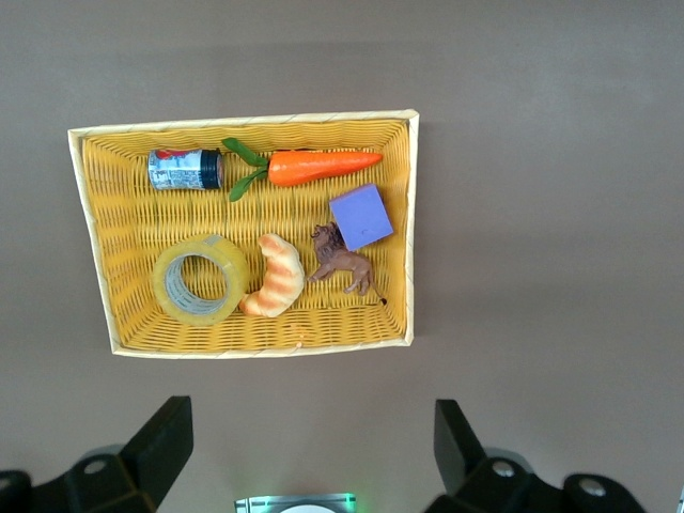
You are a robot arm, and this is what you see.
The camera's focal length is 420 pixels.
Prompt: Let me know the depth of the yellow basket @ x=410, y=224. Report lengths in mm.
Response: I'd say 497 mm.

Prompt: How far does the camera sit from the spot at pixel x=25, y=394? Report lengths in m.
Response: The spot at pixel x=25, y=394 sits about 0.600 m away.

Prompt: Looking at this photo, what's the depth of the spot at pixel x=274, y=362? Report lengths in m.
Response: It's about 0.607 m away.

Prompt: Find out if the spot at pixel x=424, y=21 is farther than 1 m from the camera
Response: no

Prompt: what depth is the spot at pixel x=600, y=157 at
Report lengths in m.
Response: About 0.552 m.

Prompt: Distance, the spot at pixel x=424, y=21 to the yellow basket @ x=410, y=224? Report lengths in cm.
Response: I get 24.9 cm.

